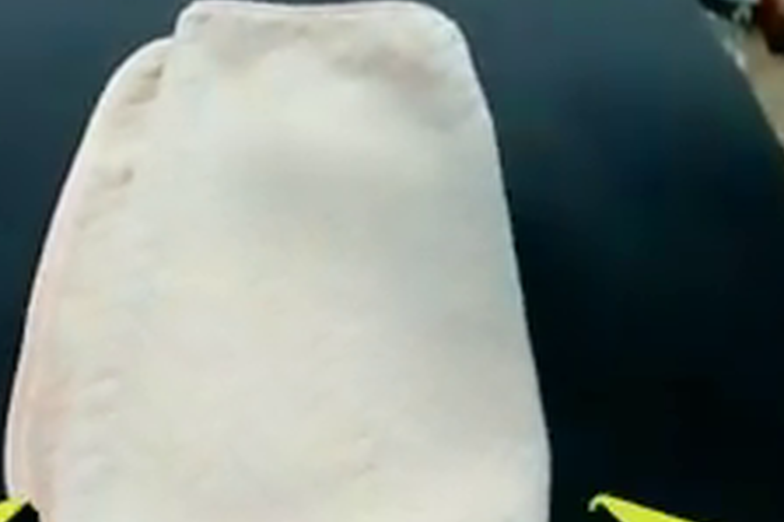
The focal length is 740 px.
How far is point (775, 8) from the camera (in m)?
1.924
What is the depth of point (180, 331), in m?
0.293
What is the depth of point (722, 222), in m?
0.399
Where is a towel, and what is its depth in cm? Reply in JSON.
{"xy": [278, 422], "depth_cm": 26.2}
